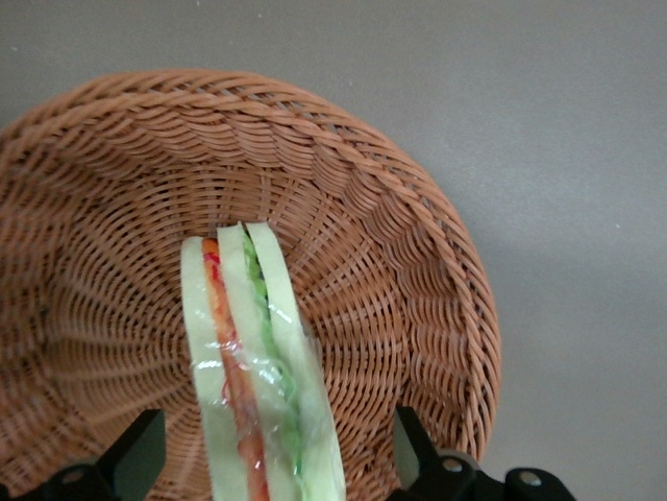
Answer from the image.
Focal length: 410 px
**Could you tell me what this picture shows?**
A sandwich in clear wrapping lies in a round brown wicker basket on a grey surface, with two dark gripper fingers at the bottom edge.

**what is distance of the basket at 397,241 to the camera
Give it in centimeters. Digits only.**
21.4

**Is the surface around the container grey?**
Yes, it's grey.

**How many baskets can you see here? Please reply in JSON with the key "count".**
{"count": 1}

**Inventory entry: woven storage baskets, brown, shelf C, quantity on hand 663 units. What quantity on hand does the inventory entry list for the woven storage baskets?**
The entry lists 663 units on hand.

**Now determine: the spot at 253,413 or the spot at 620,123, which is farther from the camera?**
spot at 620,123

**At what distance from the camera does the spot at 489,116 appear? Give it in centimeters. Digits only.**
22.8

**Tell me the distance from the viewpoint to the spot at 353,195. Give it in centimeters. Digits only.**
21.1

